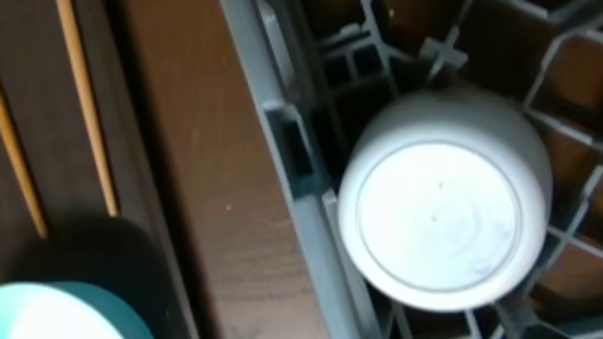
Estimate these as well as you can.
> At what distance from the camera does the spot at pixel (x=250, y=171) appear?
~11.5 inches.
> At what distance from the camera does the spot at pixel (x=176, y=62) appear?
~11.5 inches.
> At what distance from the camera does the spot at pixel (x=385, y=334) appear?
~8.9 inches.
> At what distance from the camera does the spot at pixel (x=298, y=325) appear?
~11.6 inches.
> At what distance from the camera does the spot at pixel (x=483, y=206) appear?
~7.0 inches.
